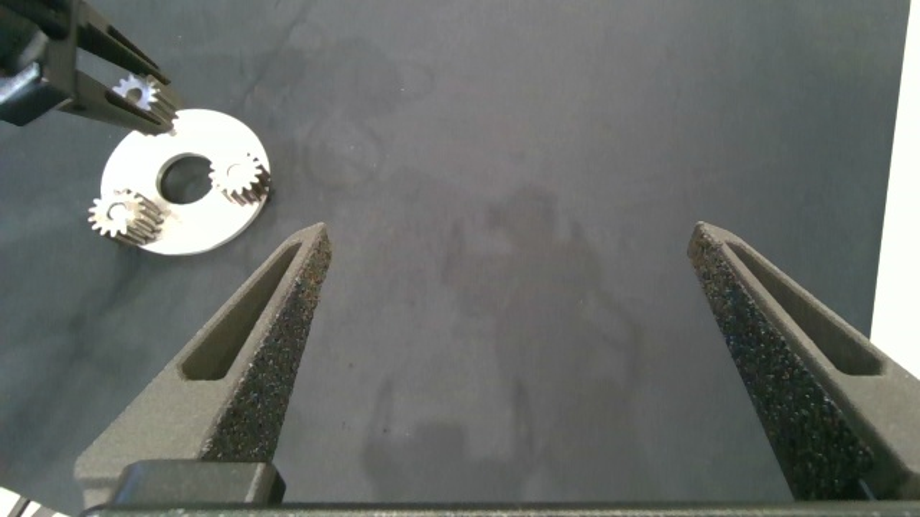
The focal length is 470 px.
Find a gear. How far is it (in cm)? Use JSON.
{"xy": [125, 216], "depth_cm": 36.2}
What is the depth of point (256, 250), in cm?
39.7
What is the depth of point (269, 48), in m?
0.457
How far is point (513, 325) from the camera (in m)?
0.394
